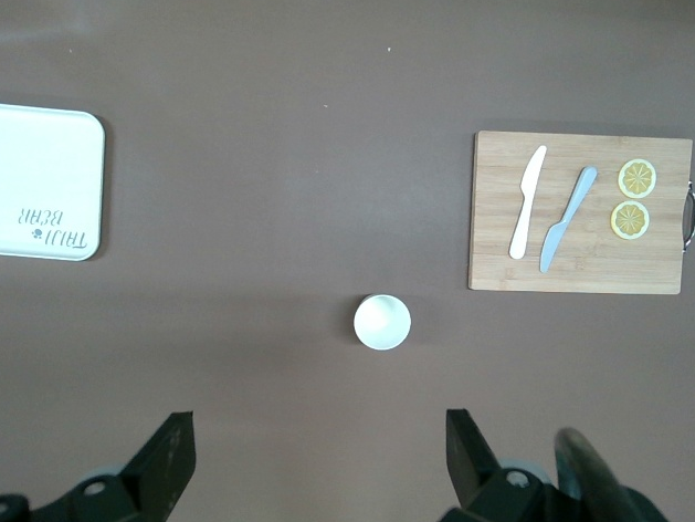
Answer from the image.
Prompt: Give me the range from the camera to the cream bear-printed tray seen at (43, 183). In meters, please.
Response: 0.634 meters

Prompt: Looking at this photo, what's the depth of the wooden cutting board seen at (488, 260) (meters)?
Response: 0.648 meters

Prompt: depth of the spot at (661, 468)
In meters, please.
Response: 0.691 meters

